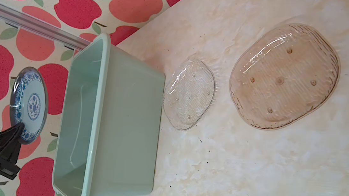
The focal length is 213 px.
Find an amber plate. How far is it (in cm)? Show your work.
Position in the image: (283, 77)
Edge pixels: (253, 44), (313, 111)
Apparent size = √((313 − 253)² + (111 − 44)²) = 90 px
Actual size ≈ 14.0 cm
Depth = focal length × actual size ÷ apparent size = 213 × 14.0 ÷ 90 = 33.1 cm
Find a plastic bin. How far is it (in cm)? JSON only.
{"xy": [119, 110], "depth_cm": 46.9}
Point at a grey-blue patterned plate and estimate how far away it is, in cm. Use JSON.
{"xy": [30, 105], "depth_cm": 46.3}
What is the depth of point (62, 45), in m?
0.856
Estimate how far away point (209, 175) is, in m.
0.416
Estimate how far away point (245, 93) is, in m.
0.382
